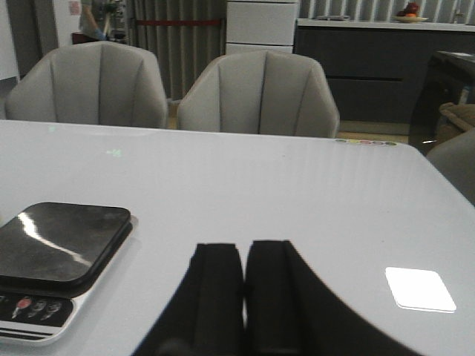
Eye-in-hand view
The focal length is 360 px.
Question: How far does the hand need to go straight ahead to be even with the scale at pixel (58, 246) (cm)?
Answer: 24.1

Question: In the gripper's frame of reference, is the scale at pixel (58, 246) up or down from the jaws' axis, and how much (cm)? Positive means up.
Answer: -14.5

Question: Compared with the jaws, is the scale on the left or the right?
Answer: left

